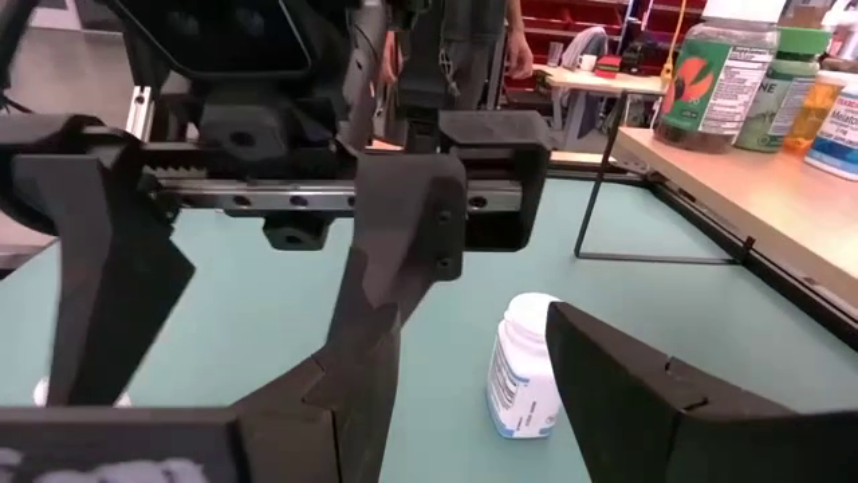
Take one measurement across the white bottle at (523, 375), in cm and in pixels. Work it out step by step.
True size ~ 9.0 cm
Opposite edges: (521, 296), (525, 438)
Size in pixels = sqrt((525 - 521)**2 + (438 - 296)**2) = 142 px
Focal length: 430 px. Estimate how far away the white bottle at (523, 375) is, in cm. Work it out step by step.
Depth = focal length * true size / size in pixels = 430 * 9.0 / 142 = 27.3 cm
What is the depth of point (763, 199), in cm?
27.1
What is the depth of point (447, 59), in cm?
56.9
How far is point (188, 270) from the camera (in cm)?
17.1
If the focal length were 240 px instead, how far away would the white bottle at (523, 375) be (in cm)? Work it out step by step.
Depth = focal length * true size / size in pixels = 240 * 9.0 / 142 = 15.2 cm
